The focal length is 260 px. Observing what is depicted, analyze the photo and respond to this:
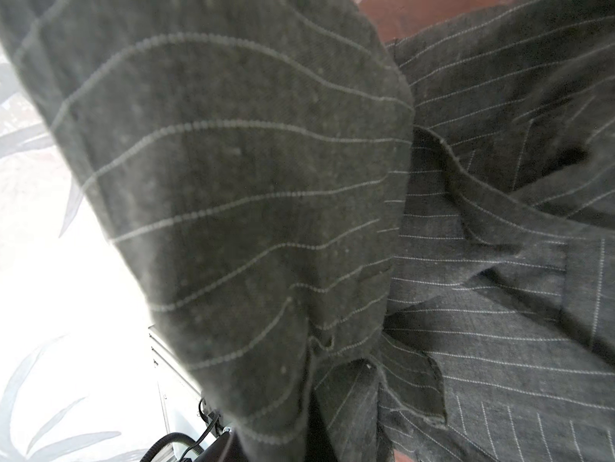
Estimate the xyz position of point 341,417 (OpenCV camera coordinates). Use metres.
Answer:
(0.009, 0.047, 0.070)

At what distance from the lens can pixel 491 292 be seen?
131mm

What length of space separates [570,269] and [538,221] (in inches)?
1.21

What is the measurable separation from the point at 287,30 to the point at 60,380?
25.14 inches

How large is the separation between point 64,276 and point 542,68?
609mm

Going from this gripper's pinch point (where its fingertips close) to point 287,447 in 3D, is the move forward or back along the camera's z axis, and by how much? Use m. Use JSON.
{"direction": "back", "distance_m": 0.037}

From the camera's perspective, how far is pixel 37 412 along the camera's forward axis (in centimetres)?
39.9

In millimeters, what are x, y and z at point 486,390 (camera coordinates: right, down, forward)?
(86, 72, 134)

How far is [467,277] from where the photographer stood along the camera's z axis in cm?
12.8

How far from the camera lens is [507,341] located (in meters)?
0.128

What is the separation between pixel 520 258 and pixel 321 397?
4.10 inches

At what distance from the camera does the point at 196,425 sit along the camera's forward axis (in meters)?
0.455

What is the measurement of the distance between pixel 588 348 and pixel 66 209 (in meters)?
0.603

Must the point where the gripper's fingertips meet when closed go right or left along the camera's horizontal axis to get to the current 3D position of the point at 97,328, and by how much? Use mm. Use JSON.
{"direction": "left", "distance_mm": 390}

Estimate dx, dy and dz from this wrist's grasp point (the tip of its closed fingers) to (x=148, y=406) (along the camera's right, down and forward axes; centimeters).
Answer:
(-34.5, 31.4, 45.2)

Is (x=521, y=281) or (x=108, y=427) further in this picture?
(x=108, y=427)

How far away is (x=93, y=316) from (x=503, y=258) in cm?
60.4

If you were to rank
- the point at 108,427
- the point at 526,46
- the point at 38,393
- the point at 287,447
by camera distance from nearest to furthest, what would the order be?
the point at 287,447 < the point at 526,46 < the point at 38,393 < the point at 108,427

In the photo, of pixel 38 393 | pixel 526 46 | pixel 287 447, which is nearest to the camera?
pixel 287 447

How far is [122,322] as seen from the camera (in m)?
0.489

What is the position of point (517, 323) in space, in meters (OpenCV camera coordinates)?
(0.094, 0.039, 0.126)

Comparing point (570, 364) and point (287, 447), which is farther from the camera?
point (570, 364)

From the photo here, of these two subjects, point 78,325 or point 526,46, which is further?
point 78,325

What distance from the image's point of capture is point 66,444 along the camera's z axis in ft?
1.426

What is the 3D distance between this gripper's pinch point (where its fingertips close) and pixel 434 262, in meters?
0.089

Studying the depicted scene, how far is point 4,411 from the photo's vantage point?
36.8 cm

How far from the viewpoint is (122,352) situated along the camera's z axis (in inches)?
19.46
